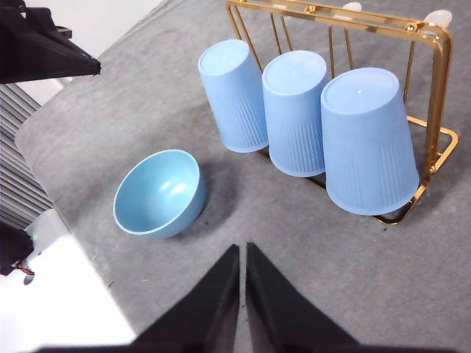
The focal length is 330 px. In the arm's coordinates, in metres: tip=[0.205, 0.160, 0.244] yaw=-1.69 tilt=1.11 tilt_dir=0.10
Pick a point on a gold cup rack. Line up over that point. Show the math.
Gold cup rack: pixel (416, 31)
Where the gripper would land: below the picture
Gap right in the picture ≈ 0.108 m
Gap up in the picture ≈ 0.161 m
Picture right, in the arm's axes = (cos(yaw), sin(yaw)) = (cos(-1.69), sin(-1.69)) = (-0.119, -0.993)
Picture up, in the arm's axes = (-sin(yaw), cos(yaw)) = (0.993, -0.119)
Move = gap right × picture right + gap up × picture up = 0.108 × (-0.119, -0.993) + 0.161 × (0.993, -0.119) = (0.147, -0.126) m
Goal = tip + move = (0.205, 0.160) + (0.147, -0.126) = (0.352, 0.034) m
Distance to move = √(0.147² + (-0.126)²) = 0.194 m
Lined up before the move (within 0.02 m)? 0.194 ≥ 0.02, so no
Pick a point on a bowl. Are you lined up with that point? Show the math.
Bowl: pixel (159, 198)
Where the gripper would land: below the picture
Gap right in the picture ≈ -0.206 m
Gap up in the picture ≈ 0.211 m
Picture right, in the arm's axes = (cos(yaw), sin(yaw)) = (cos(-1.69), sin(-1.69)) = (-0.119, -0.993)
Picture up, in the arm's axes = (-sin(yaw), cos(yaw)) = (0.993, -0.119)
Move = gap right × picture right + gap up × picture up = -0.206 × (-0.119, -0.993) + 0.211 × (0.993, -0.119) = (0.234, 0.179) m
Goal = tip + move = (0.205, 0.160) + (0.234, 0.179) = (0.439, 0.339) m
Distance to move = √(0.234² + 0.179²) = 0.295 m
Lined up (within 0.02 m)? 0.295 ≥ 0.02, so no
